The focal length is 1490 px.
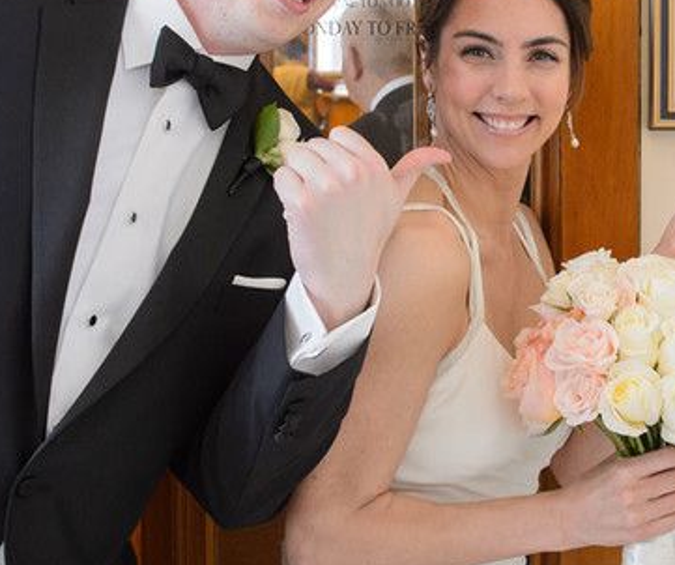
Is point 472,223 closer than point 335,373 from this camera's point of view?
No

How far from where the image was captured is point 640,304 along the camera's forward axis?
191 cm

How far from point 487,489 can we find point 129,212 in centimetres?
68

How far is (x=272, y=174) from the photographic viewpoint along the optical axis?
6.09 feet

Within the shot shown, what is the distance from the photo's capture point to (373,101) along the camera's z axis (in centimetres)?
241

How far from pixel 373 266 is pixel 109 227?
33 centimetres

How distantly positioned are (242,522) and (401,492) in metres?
0.26

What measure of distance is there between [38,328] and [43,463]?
16cm

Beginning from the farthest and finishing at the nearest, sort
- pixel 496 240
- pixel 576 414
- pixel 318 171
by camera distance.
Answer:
pixel 496 240 → pixel 576 414 → pixel 318 171

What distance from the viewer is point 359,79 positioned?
241 centimetres

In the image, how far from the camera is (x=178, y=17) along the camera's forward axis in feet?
5.95

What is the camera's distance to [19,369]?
5.60ft

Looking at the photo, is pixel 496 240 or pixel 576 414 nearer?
pixel 576 414

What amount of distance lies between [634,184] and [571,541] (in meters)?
0.65

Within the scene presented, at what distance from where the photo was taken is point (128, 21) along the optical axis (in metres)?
1.83

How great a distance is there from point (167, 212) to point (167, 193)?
2 centimetres

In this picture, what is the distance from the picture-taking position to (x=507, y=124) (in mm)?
2104

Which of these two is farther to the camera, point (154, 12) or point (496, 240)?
point (496, 240)

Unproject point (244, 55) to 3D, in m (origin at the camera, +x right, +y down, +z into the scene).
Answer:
(-0.12, -0.28, 1.85)

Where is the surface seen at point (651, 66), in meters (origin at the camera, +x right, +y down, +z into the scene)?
(0.49, -0.34, 2.36)

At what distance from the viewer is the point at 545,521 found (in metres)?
1.96

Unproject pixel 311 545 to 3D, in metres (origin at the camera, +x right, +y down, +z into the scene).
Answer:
(-0.03, 0.35, 1.96)

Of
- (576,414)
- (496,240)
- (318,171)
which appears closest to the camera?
(318,171)
